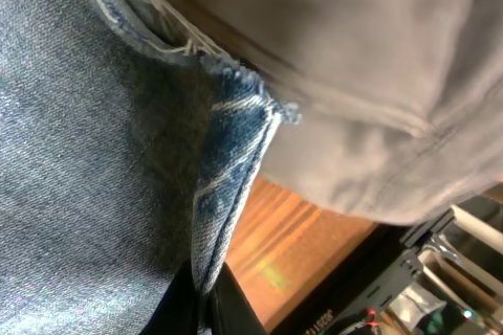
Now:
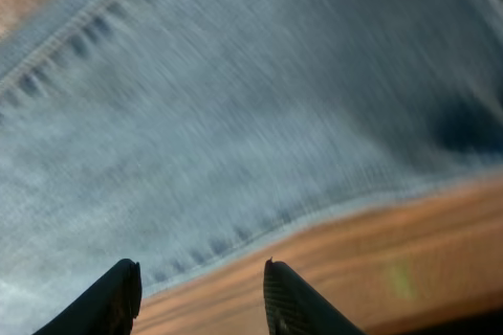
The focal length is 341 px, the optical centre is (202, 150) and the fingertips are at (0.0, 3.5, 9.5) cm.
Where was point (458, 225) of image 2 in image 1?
[291, 228]
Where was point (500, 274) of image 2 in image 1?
[328, 247]
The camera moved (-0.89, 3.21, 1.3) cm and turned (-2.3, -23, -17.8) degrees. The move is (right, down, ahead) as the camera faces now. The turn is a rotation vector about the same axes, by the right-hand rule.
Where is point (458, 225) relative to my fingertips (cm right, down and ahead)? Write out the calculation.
Same point in image 1: (291, 228)
Lens distortion: small
With the camera's turn undone = (291, 228) rotated by (2.3, 23, 17.8) degrees = (425, 279)
Parallax in y = 279 - 225 = 54 px
Pixels from centre = 279 - 150 = 129 px
Depth = (focal length * move down - pixels from centre * move ahead) / parallax = (341 * 3.21 - 129 * 1.3) / 54 = (1094.61 - 167.7) / 54 = 926.91 / 54 = 17.2 cm
Right of the camera ≈ 13.1 cm
Down from the camera ≈ 3.8 cm
Offset = (right, down, depth) - fingertips = (13.1, 3.8, 17.2) - (0.0, 3.5, 9.5) = (13.1, 0.3, 7.7) cm
Between the fingers? no
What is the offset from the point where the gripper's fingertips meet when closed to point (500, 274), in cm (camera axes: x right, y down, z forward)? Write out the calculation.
Same point in image 1: (328, 247)
Lens distortion: small
With the camera's turn undone = (328, 247) rotated by (2.3, 23, 17.8) degrees = (468, 321)
Parallax in y = 321 - 274 = 47 px
Pixels from centre = 321 - 150 = 171 px
Depth = (focal length * move down - pixels from centre * move ahead) / parallax = (341 * 3.21 - 171 * 1.3) / 47 = (1094.61 - 222.3) / 47 = 872.31 / 47 = 18.6 cm
Right of the camera ≈ 16.5 cm
Down from the camera ≈ 6.8 cm
Offset = (right, down, depth) - fingertips = (16.5, 6.8, 18.6) - (0.0, 3.5, 9.5) = (16.5, 3.3, 9.1) cm
Between the fingers? no
